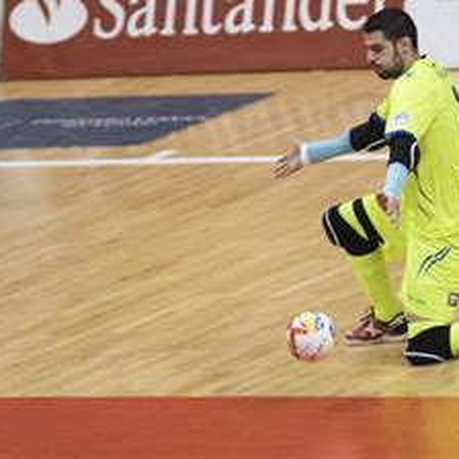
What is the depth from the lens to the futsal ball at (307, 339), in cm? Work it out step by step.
Opposite edges: (310, 310), (310, 361)
Real size across the view ≈ 22.8 cm
Size in pixels = 361 − 310 = 51 px
Focal length ≈ 3730 px
Depth = focal length × real size ÷ size in pixels = 3730 × 22.8 ÷ 51 = 1667.5 cm
